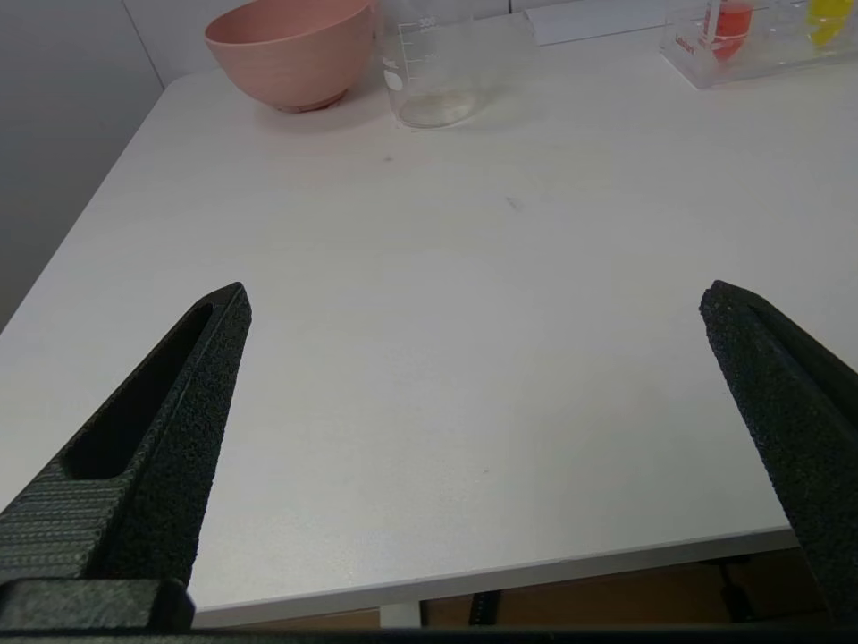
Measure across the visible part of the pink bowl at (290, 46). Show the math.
Actual size ≈ 12.8 cm
Opposite edges: (214, 56), (370, 56)
Apparent size = 370 - 214 = 156 px
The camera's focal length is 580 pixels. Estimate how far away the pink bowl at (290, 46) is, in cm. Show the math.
Distance = focal length * actual size / apparent size = 580 * 12.8 / 156 = 47.6 cm
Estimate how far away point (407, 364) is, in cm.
28.8
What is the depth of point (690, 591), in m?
0.211
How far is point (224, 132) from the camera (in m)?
0.502
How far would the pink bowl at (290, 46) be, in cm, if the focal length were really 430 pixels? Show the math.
Distance = focal length * actual size / apparent size = 430 * 12.8 / 156 = 35.3 cm
